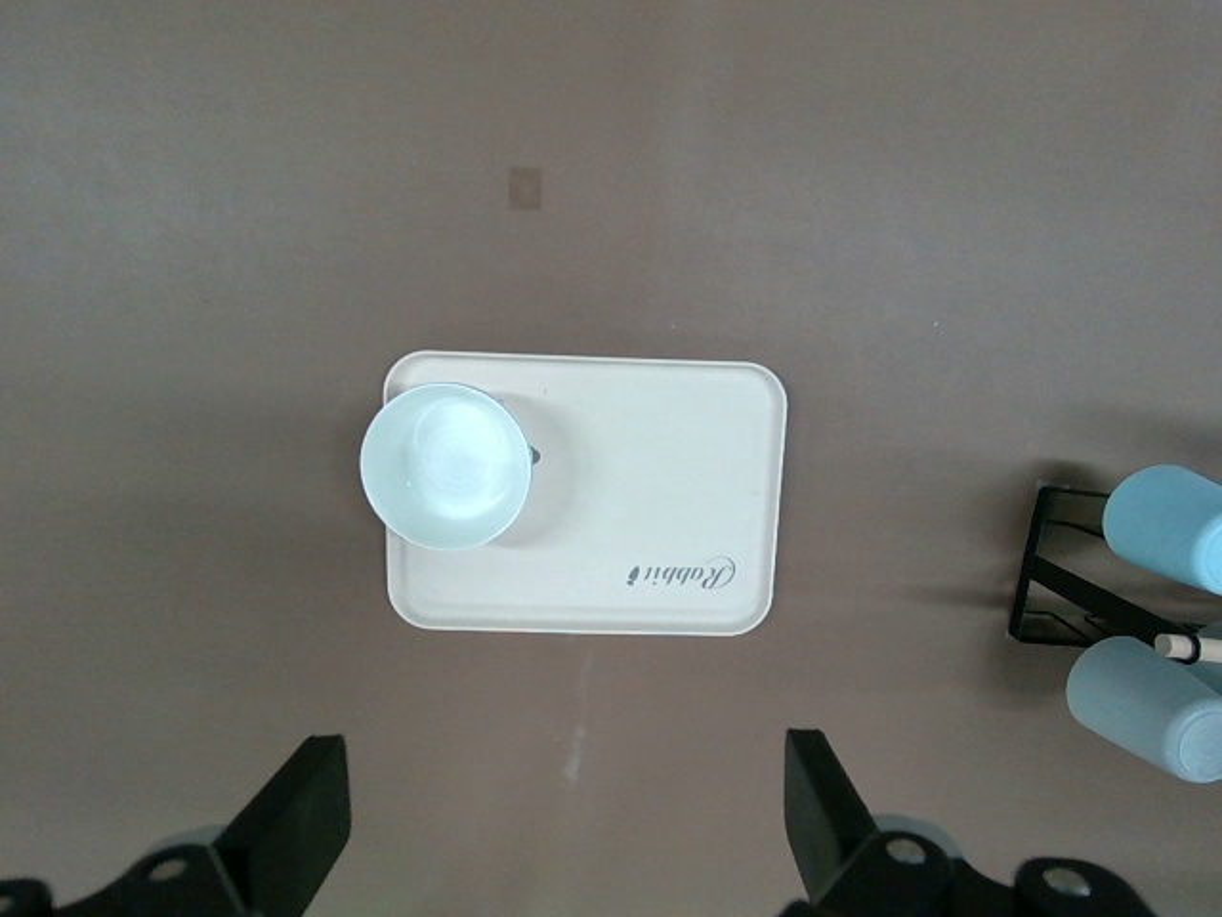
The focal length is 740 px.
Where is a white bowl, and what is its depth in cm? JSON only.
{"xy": [443, 449], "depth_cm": 55.5}
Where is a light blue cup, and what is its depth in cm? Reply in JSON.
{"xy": [1165, 511], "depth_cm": 47.2}
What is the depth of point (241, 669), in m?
0.600
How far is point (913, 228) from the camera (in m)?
0.553
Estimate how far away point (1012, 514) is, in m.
0.597
